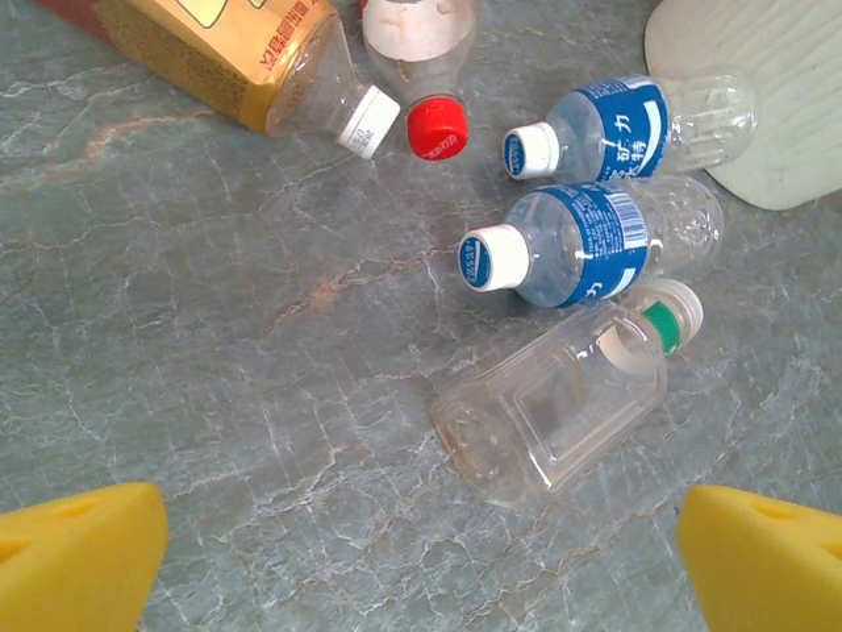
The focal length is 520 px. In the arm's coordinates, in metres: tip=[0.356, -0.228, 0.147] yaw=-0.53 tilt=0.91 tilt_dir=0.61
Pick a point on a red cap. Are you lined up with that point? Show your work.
Red cap: at (437, 121)
Where the gripper would land if it went straight down: (267, 509)
Offset right in the picture ~ 0.056 m
Offset up in the picture ~ 0.175 m
Picture right, in the arm's axes = (cos(yaw), sin(yaw)) = (cos(-0.53), sin(-0.53)) = (0.863, -0.506)
Picture up, in the arm's axes = (-sin(yaw), cos(yaw)) = (0.506, 0.863)
Move = offset right * picture right + offset up * picture up = 0.056 * (0.863, -0.506) + 0.175 * (0.506, 0.863) = (0.137, 0.123) m
Target = tip + move = (0.356, -0.228) + (0.137, 0.123) = (0.493, -0.105) m
Distance to move = sqrt(0.137**2 + 0.123**2) = 0.184 m
Lined up (within 0.02 m)? 0.184 >= 0.02, so no
